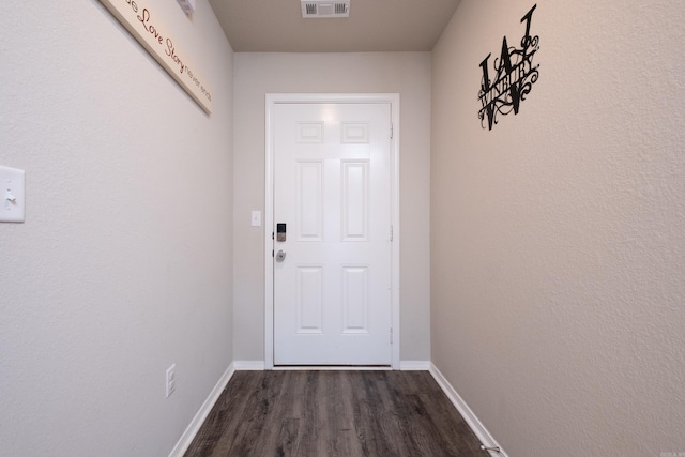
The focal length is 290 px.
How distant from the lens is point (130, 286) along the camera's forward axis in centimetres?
102

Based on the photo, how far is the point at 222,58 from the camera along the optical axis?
6.38ft

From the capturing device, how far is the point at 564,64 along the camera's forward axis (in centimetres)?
95

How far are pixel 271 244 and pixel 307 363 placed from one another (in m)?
0.95

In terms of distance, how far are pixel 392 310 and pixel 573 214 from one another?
58.6 inches

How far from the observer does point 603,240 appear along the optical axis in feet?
2.70

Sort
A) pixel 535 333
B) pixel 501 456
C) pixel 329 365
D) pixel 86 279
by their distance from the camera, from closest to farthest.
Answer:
pixel 86 279
pixel 535 333
pixel 501 456
pixel 329 365

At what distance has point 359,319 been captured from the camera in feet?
7.27

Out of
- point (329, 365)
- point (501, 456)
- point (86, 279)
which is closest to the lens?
point (86, 279)

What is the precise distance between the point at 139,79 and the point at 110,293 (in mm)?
782

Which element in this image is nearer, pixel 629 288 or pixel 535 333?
pixel 629 288

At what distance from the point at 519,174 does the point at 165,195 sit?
4.95 feet

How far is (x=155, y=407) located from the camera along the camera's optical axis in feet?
3.86

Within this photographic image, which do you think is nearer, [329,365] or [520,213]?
[520,213]

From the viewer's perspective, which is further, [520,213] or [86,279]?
[520,213]

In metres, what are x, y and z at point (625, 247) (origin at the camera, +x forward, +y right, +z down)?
(0.76, 0.75, 0.05)

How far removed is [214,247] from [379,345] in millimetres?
1400

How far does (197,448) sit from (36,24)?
173cm

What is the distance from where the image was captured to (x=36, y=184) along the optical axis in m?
0.70

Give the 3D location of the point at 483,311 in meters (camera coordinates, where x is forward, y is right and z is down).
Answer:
(1.46, 0.72, 0.43)

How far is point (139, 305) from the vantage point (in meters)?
1.08

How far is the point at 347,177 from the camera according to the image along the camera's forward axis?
2205 mm

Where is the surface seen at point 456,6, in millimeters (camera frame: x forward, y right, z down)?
(1769, 706, -1372)
